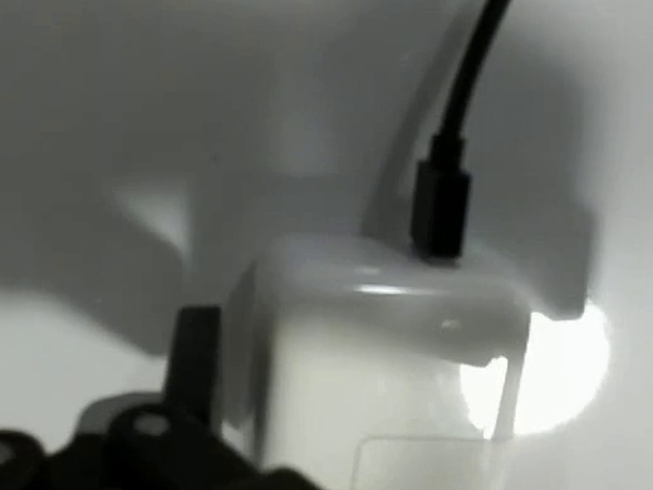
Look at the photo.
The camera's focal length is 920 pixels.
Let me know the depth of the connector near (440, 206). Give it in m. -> The camera is 0.157 m from the connector near (440, 206).
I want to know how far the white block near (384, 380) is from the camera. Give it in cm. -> Close to 15.2 cm.
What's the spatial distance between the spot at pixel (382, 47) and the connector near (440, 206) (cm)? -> Roughly 3.1 cm.
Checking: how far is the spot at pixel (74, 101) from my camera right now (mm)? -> The depth is 158 mm.
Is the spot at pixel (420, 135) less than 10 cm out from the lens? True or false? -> False
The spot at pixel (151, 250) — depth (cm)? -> It's about 16.8 cm away.
